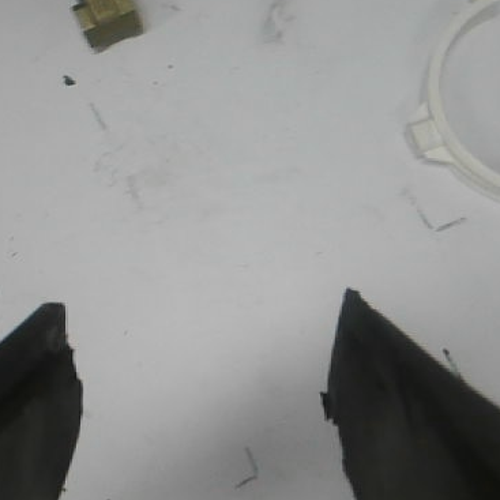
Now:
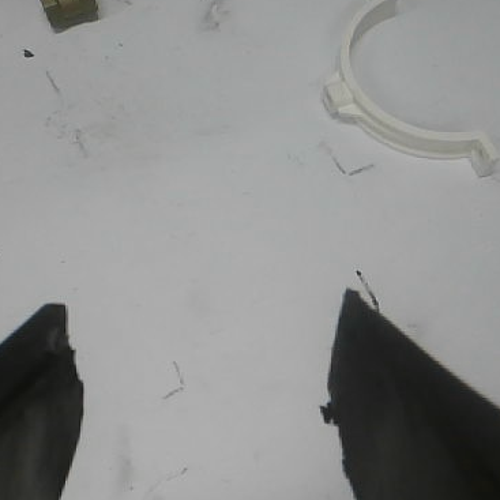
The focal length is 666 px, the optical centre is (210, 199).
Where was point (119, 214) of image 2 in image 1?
[179, 281]
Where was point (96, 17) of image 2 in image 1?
[139, 30]
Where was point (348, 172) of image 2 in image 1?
[435, 227]
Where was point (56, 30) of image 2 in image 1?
[97, 49]
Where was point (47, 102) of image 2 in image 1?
[92, 144]
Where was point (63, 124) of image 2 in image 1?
[112, 171]
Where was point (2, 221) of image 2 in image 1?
[56, 290]
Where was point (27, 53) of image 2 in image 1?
[68, 80]
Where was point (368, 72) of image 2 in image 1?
[460, 95]
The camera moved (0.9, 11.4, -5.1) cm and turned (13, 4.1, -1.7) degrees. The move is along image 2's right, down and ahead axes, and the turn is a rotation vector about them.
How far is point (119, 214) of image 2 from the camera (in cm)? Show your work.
Match in image 1: (179, 281)
Lens distortion: small
Without the rotation = (179, 281) rotated by (-13, -4.1, 1.7) degrees = (123, 441)
Parallax in y = 441 - 214 = 227 px
Pixels from centre = 441 - 199 = 242 px
Depth = (focal length * move down - pixels from centre * move ahead) / parallax = (666 * 11.4 - 242 * (-5.1)) / 227 = (7592.4 - (-1234.2)) / 227 = 8826.6 / 227 = 38.9 cm
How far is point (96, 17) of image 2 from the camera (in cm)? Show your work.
Match in image 1: (139, 30)
Lens distortion: small
Without the rotation = (139, 30) rotated by (-13, -4.1, 1.7) degrees = (96, 181)
Parallax in y = 181 - 17 = 164 px
Pixels from centre = 181 - 199 = -18 px
Depth = (focal length * move down - pixels from centre * move ahead) / parallax = (666 * 11.4 - (-18) * (-5.1)) / 164 = (7592.4 - 91.8) / 164 = 7500.6 / 164 = 45.7 cm
